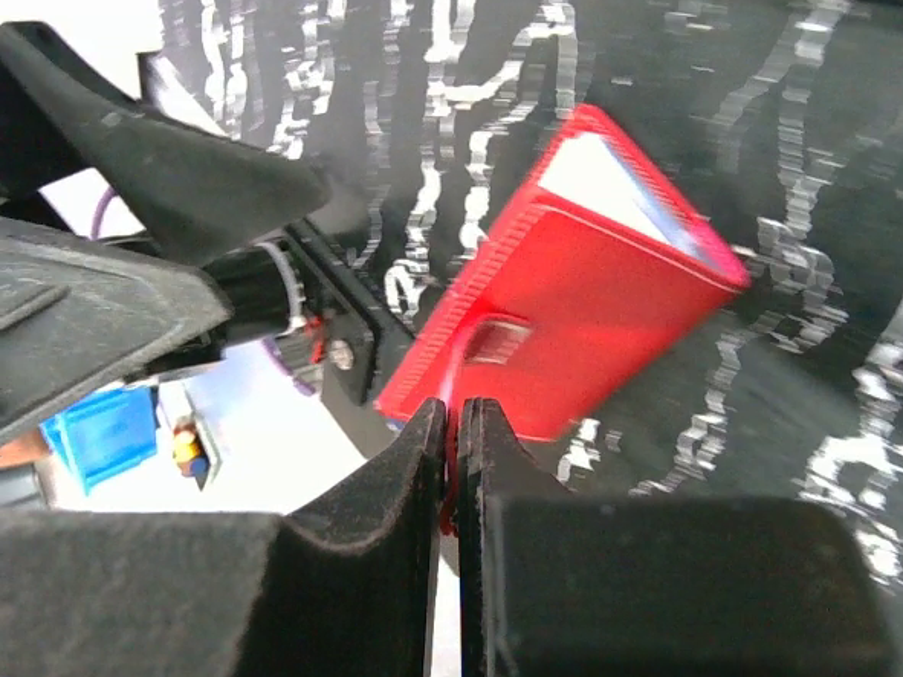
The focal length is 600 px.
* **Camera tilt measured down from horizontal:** 35 degrees
